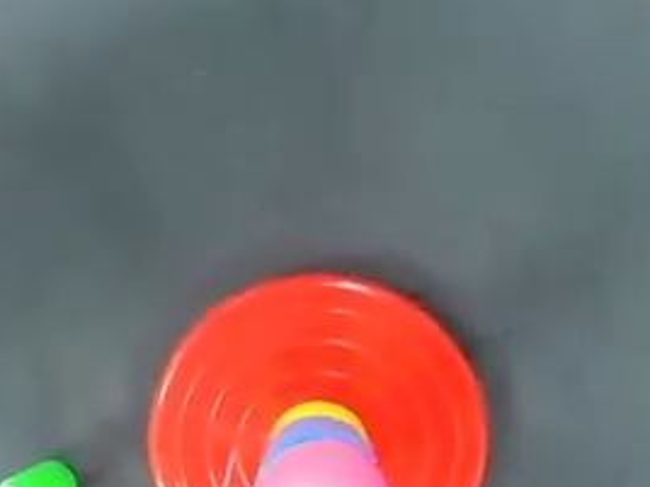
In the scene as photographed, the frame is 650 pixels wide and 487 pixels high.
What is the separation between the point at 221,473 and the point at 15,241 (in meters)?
0.19

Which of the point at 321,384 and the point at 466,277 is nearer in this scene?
the point at 321,384

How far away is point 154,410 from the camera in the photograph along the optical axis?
0.767ft

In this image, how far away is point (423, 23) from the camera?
12.15 inches

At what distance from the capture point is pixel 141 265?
27.1cm

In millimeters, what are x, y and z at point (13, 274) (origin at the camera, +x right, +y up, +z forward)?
(-188, -12, 270)

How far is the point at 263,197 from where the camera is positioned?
0.28 meters

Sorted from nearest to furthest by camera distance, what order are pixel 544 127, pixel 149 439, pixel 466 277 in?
pixel 149 439 → pixel 466 277 → pixel 544 127

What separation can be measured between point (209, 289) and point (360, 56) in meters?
0.17

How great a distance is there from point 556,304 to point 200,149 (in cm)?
22.0

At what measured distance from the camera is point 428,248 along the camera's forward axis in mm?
273

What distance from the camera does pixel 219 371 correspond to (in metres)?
0.24

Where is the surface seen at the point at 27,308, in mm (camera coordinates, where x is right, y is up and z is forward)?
(-175, -32, 265)

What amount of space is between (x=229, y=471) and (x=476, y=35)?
0.976ft

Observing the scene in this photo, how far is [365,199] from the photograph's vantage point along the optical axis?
0.918 ft

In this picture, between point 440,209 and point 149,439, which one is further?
point 440,209

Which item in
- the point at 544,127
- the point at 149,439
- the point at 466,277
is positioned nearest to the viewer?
the point at 149,439

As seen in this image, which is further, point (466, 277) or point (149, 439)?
point (466, 277)

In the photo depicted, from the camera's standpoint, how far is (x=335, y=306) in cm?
24.4

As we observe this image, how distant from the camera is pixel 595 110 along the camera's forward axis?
296 millimetres

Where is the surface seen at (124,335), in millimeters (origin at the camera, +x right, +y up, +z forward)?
(-109, -47, 262)

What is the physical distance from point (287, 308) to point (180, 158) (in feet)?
0.37

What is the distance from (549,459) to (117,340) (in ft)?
0.82
